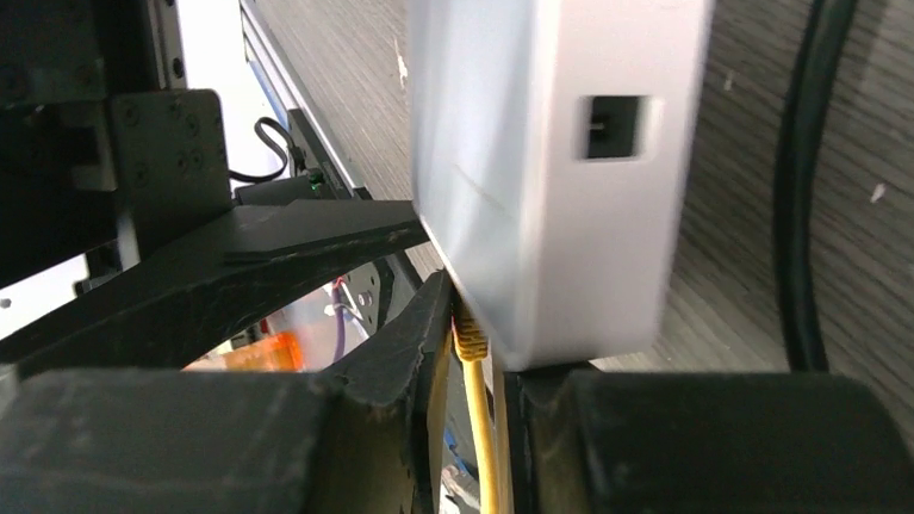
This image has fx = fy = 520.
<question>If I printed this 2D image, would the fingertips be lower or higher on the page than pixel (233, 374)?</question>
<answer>higher</answer>
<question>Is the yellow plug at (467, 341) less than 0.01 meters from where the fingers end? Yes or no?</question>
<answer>no</answer>
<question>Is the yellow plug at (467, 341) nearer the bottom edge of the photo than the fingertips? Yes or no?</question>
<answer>yes</answer>
